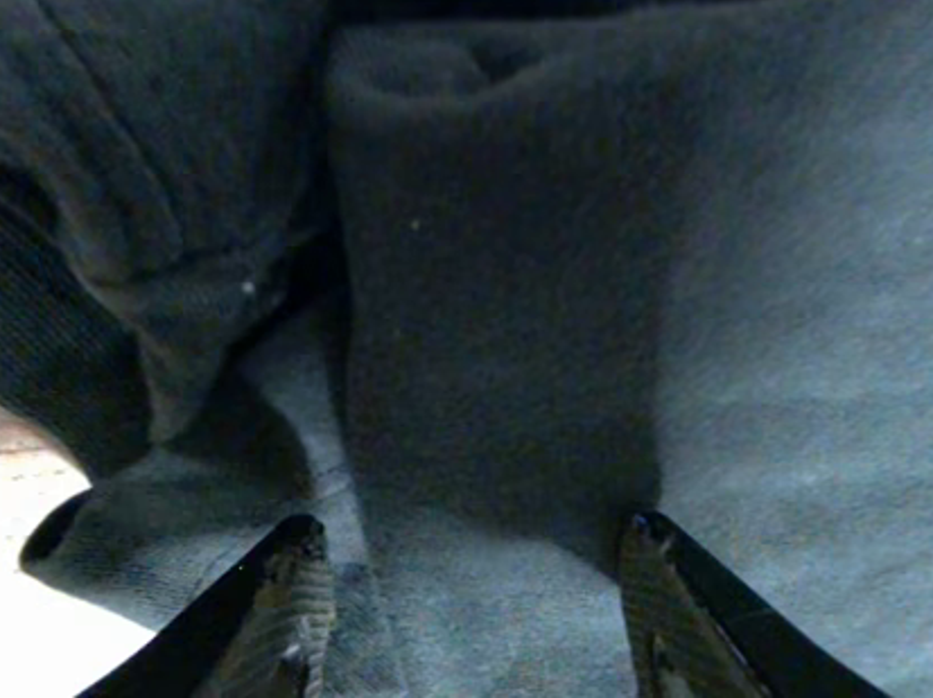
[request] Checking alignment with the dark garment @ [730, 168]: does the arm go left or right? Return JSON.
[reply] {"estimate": "right"}
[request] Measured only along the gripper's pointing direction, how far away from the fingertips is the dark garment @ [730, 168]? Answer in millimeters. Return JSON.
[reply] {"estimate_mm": 11}
